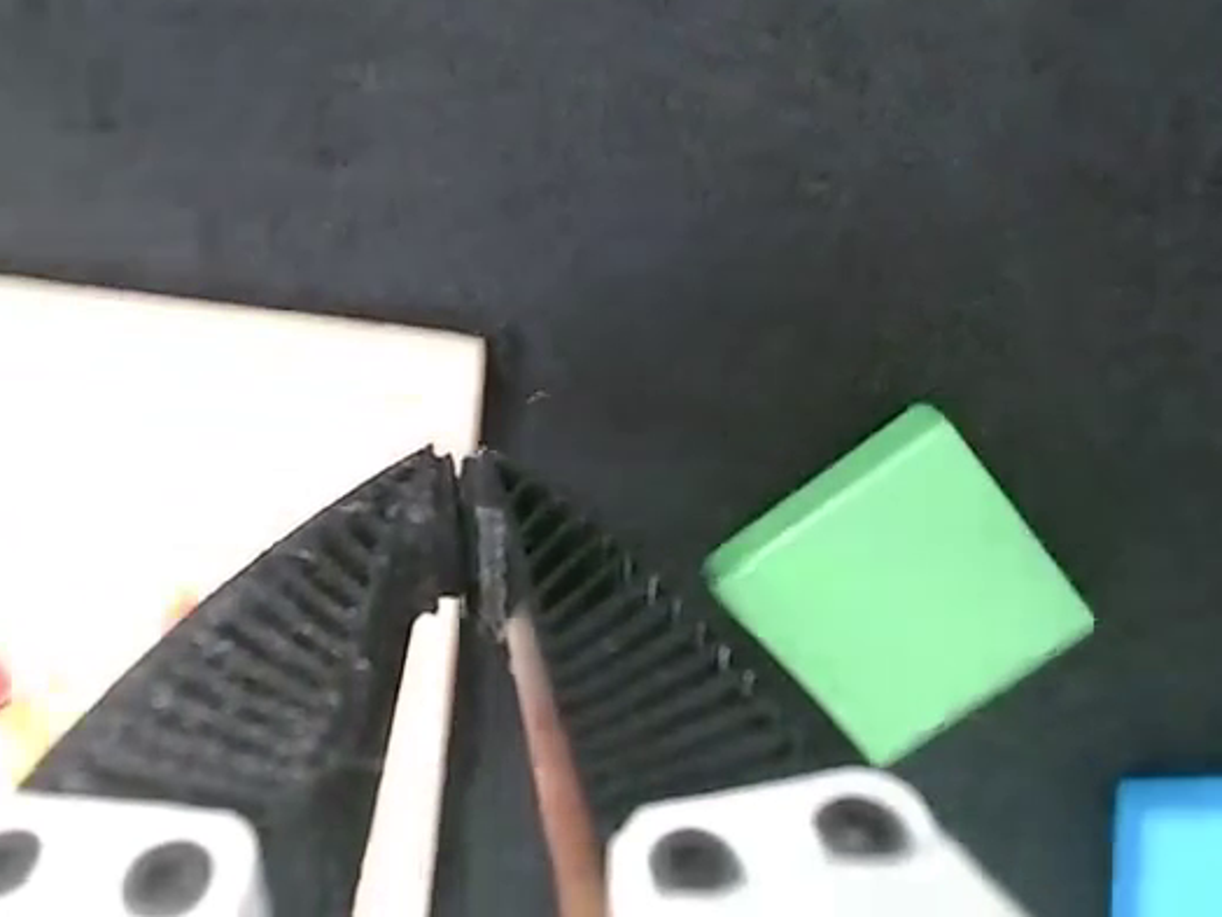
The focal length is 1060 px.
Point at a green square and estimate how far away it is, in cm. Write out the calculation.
Pixel: (894, 584)
Edges: (790, 673), (1014, 508)
Apparent size = sqrt((1014 - 790)^2 + (673 - 508)^2) = 278 px
True size: about 3.5 cm
Distance = focal length * true size / apparent size = 1060 * 3.5 / 278 = 13.3 cm
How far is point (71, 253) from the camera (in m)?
0.137
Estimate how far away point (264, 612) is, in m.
0.099
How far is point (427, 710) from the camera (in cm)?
14.6
